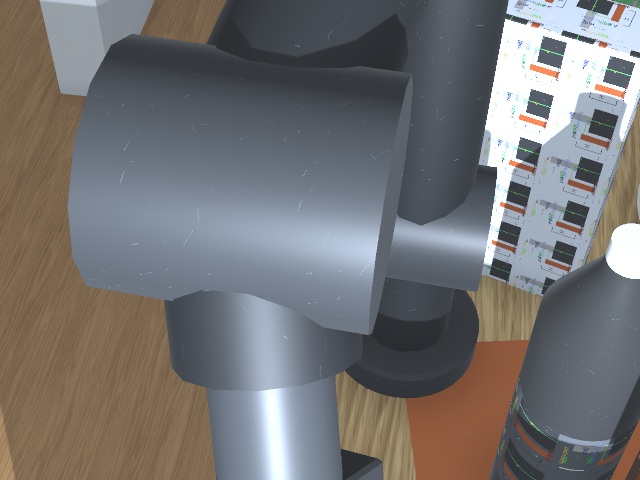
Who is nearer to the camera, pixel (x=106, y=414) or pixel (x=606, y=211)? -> Pixel (x=606, y=211) is the nearer one.
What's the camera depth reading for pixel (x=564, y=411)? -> 0.681 metres.
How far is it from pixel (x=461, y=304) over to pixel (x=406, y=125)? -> Close to 0.539 metres.
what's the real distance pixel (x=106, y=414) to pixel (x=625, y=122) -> Somewhere around 1.139 metres.
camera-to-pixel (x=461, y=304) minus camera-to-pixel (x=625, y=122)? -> Pixel (x=461, y=304) is 0.131 metres farther back.
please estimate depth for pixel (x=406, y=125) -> Roughly 0.402 metres.
